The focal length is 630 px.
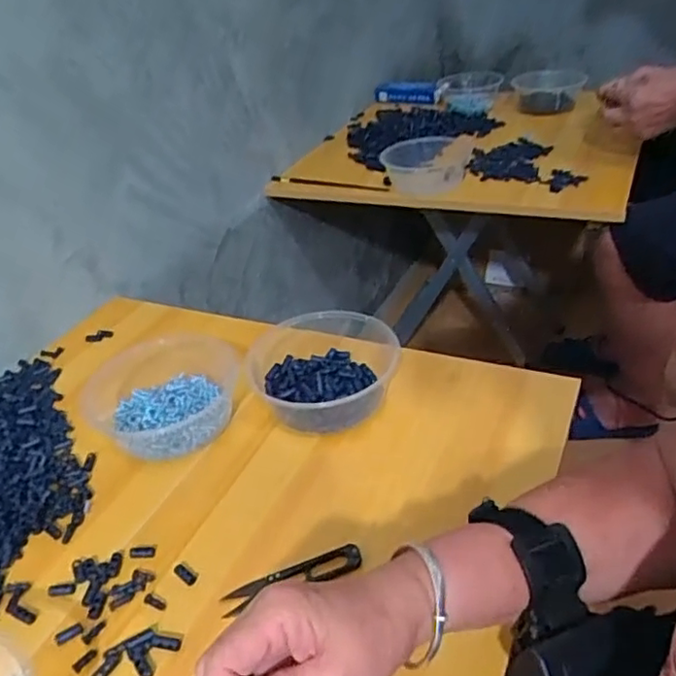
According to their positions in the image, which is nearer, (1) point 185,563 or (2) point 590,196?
(1) point 185,563

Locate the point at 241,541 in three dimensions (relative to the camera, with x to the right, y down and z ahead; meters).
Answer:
(-0.072, 0.153, 0.469)

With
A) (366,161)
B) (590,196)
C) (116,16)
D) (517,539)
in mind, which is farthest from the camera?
(366,161)

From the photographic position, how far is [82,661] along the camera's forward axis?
0.410 m

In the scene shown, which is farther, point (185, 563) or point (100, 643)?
point (185, 563)

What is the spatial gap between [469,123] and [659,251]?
16.55 inches

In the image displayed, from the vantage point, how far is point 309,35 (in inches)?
44.66

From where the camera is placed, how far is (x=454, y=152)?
99.4cm

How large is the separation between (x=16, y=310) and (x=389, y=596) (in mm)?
544

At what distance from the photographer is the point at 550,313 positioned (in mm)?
1284

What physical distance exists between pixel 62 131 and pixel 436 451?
51.7 centimetres

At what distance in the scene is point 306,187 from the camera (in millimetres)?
982

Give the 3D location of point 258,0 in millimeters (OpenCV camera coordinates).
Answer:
(-119, -508, 940)

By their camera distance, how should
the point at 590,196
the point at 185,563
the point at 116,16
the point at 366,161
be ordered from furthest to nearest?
the point at 366,161 → the point at 590,196 → the point at 116,16 → the point at 185,563

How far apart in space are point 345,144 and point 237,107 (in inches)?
9.90

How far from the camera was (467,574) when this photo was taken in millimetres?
327

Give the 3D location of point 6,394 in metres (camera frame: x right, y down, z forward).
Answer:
(-0.340, 0.058, 0.642)

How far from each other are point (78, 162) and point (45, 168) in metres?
0.044

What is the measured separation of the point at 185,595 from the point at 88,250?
0.455 meters

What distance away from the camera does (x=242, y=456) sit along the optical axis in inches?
21.50

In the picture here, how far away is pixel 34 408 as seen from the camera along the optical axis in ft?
2.040

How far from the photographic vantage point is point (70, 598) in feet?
1.473

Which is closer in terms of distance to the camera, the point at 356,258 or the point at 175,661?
the point at 175,661
